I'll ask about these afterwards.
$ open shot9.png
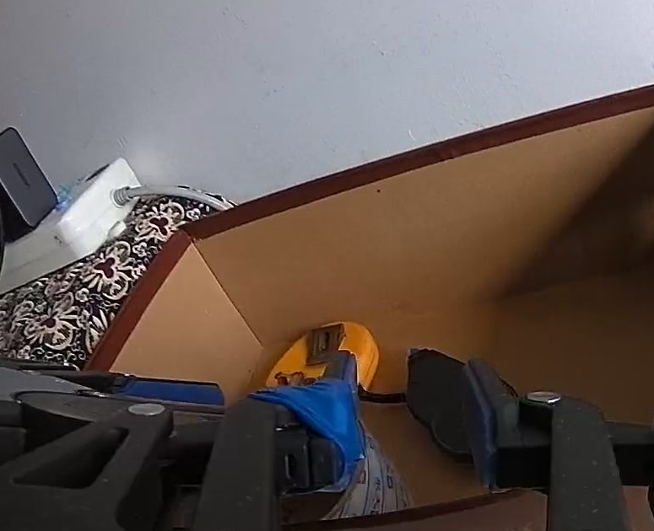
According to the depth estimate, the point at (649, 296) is 310 millimetres from the camera.
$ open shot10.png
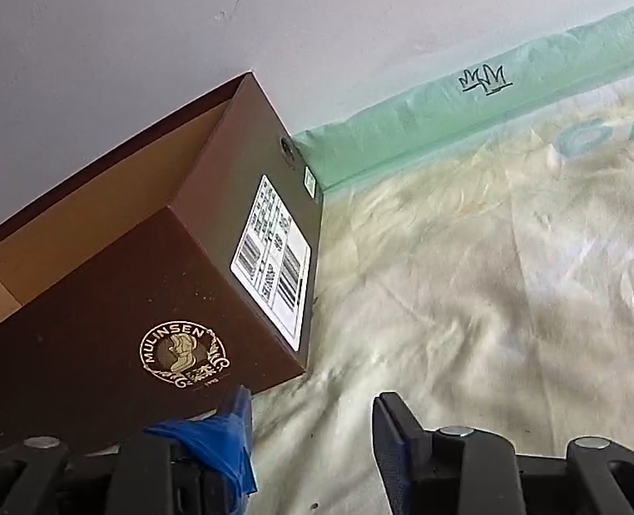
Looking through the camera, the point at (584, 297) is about 255 millimetres away.
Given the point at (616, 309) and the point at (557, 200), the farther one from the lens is the point at (557, 200).
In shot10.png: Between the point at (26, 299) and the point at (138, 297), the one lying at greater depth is the point at (26, 299).
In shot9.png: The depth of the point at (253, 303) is 419 millimetres.
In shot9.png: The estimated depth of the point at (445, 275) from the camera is 370 millimetres.
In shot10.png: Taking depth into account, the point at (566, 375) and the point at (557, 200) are 111 millimetres apart.
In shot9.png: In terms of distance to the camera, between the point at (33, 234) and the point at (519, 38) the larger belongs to the point at (33, 234).
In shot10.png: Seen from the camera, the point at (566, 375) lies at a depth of 233 millimetres.
